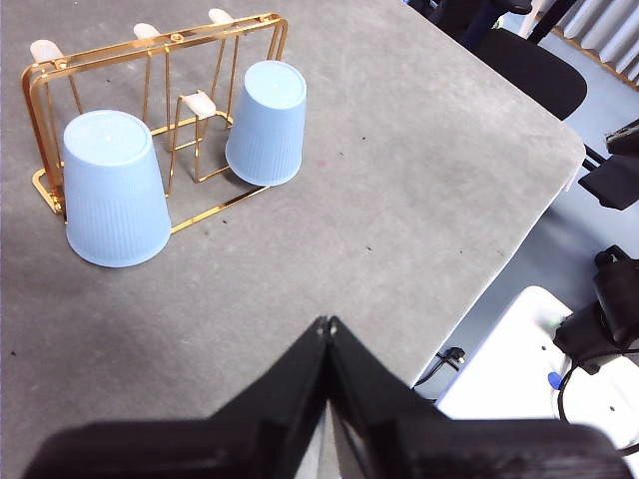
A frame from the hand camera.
Would you say the spot located at column 530, row 74 lies more than 300 cm from where the camera is? True or false? -> False.
distance from camera to point column 479, row 234? -> 58.9 cm.
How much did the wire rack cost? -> Can't tell from the photo.
what depth is point column 225, row 282 at -> 44.9 cm.
Point column 400, row 98 closer than point column 69, row 242? True or false? -> False.
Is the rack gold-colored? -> Yes, the rack is gold-colored.
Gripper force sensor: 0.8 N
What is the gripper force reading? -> 0.8 N
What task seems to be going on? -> Probably placing cups on a rack, or removing them.
